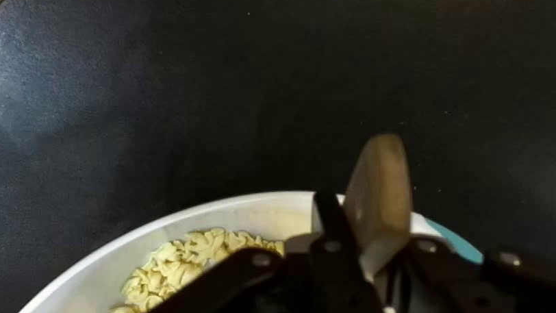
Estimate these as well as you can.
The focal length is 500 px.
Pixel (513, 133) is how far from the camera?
46.1 centimetres
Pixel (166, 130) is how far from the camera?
37.4 centimetres
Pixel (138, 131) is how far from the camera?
36.8 centimetres
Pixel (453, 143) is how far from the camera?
44.5 centimetres
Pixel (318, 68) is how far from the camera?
40.2 centimetres
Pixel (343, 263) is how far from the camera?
11.9 centimetres
